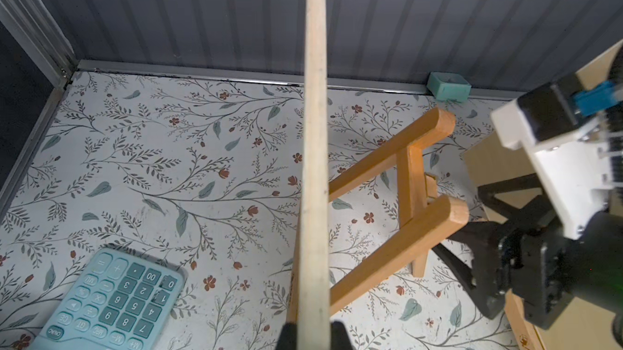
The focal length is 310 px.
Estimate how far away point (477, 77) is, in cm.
60.7
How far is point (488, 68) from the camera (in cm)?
58.7
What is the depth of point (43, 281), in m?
0.39
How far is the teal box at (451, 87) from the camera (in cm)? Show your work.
Physical size ≈ 7.6 cm
Edge pixels: (426, 86), (470, 89)
Apparent size = √((470 - 426)² + (89 - 86)²) = 44 px
Distance from the camera = focal length × physical size / apparent size = 310 × 7.6 / 44 = 53.5 cm
